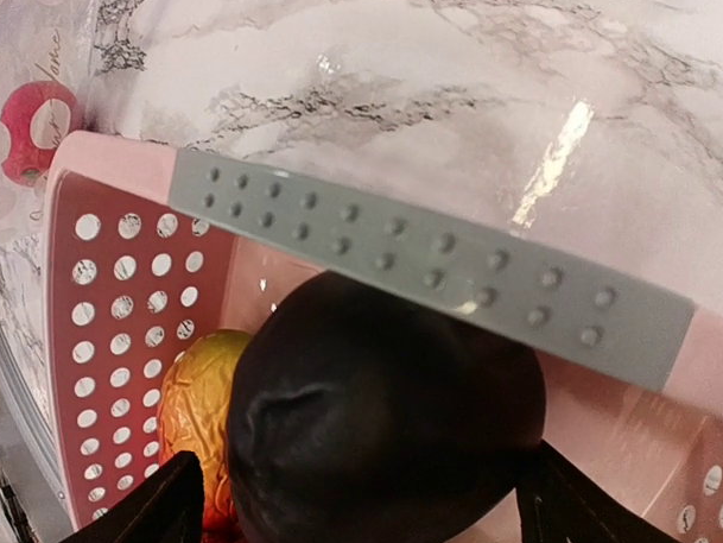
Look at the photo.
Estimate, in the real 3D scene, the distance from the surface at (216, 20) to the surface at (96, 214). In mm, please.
122 millimetres
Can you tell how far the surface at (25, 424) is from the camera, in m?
0.390 metres
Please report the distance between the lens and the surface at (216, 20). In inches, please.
6.6 inches
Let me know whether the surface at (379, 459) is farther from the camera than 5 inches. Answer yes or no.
no
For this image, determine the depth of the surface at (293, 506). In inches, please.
3.0 inches
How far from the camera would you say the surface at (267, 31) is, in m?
0.155 metres
